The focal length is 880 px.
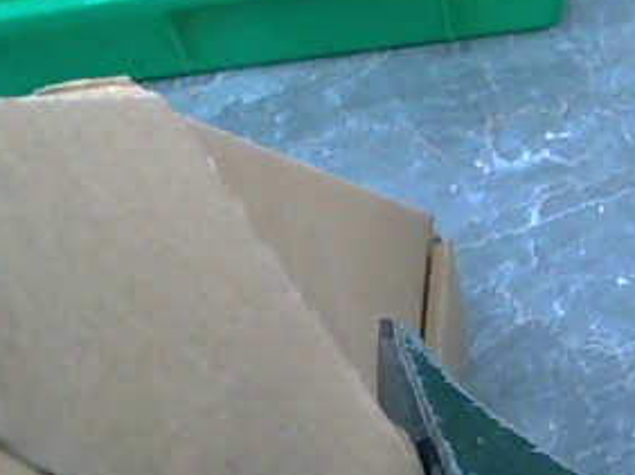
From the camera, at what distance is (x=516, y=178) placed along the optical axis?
353 mm

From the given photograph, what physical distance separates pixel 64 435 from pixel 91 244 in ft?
0.051

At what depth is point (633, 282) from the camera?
1.029 feet

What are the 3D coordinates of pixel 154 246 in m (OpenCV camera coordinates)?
(-0.014, 0.001, 0.077)

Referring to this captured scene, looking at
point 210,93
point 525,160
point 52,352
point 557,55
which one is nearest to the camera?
point 52,352

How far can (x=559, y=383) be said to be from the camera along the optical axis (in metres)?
0.298

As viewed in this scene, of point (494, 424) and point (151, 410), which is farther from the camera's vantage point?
point (494, 424)

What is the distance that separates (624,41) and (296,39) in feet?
0.481

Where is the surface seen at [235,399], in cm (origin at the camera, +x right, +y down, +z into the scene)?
(-0.7, 1.4, 7.8)

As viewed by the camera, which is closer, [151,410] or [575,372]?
[151,410]

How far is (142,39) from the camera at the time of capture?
0.410 m

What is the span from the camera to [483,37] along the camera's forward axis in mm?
404

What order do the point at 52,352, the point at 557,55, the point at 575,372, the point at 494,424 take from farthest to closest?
the point at 557,55, the point at 575,372, the point at 494,424, the point at 52,352

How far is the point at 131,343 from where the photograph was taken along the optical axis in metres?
0.073

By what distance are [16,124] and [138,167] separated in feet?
0.037

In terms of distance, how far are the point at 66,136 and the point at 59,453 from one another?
2.7 centimetres

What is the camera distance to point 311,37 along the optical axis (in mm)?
406

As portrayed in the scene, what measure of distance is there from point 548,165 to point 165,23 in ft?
0.591

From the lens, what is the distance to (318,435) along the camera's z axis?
0.083m

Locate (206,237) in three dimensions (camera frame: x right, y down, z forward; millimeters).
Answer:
(-10, 0, 81)

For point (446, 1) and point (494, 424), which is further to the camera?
point (446, 1)

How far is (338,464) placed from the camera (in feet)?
0.273

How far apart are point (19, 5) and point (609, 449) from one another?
12.05 inches
